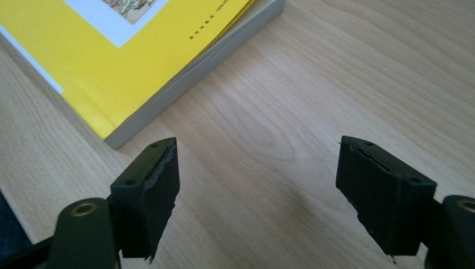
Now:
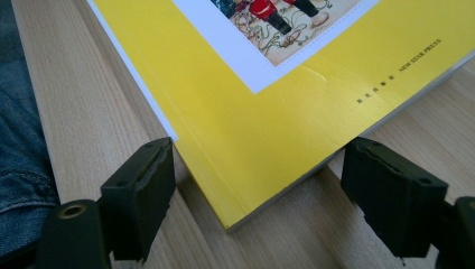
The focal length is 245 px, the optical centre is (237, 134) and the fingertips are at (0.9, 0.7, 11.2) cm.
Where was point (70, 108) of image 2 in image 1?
out of view
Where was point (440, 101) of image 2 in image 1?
[279, 36]
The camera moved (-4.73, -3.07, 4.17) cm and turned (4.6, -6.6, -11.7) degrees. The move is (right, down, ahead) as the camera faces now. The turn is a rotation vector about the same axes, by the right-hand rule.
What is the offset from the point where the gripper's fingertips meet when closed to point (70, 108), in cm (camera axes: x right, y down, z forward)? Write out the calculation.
In image 1: out of view, so can't triangulate
Depth by eye ≈ 12.3 cm
Right of the camera = (x − centre x) × depth / focal length = (70 − 237) × 12.3 / 245 = -8.4 cm
Down from the camera = (y − centre y) × depth / focal length = (108 − 134) × 12.3 / 245 = -1.3 cm
Offset = (right, down, depth) − fingertips = (-8.4, -1.3, 12.3) − (0.9, 0.7, 11.2) = (-9.3, -2.0, 1.1) cm
Would the fingertips close on that exact spot? no
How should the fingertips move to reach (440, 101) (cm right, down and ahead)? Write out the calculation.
In image 1: (279, 36)
Lens distortion: small
Without the rotation = (279, 36) rotated by (-4.6, 6.6, 11.7) degrees = (324, 69)
Shift in x = 324 − 440 = -116 px
Pixels from centre = 324 − 237 = 87 px
Depth = (focal length × move right − pixels from centre × move ahead) / shift = (245 × (-4.73) − 87 × 4.17) / (-116) = (-1158.85 − 362.79) / (-116) = -1521.64 / (-116) = 13.1 cm
Right of the camera = (x − centre x) × depth / focal length = (440 − 237) × 13.1 / 245 = 10.9 cm
Down from the camera = (y − centre y) × depth / focal length = (101 − 134) × 13.1 / 245 = -1.8 cm
Offset = (right, down, depth) − fingertips = (10.9, -1.8, 13.1) − (0.9, 0.7, 11.2) = (10.0, -2.5, 1.9) cm
Would the fingertips close on that exact spot? no
